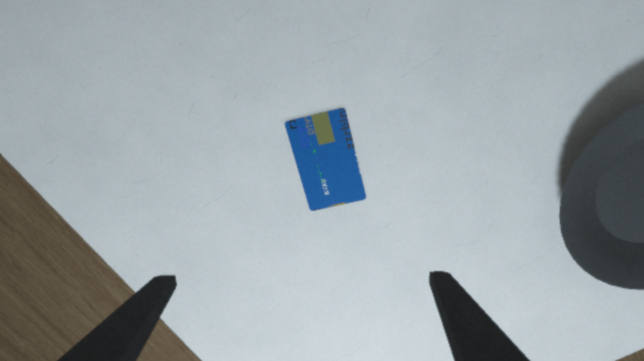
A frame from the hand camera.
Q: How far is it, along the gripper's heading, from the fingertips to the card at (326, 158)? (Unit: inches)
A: approx. 10.9 inches
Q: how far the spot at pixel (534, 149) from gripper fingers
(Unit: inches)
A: approx. 13.0 inches
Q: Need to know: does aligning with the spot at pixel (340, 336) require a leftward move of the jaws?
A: no
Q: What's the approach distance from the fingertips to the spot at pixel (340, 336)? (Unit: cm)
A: approx. 27.4 centimetres
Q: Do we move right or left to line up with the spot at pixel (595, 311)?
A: right
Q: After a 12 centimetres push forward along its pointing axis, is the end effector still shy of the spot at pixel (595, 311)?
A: yes
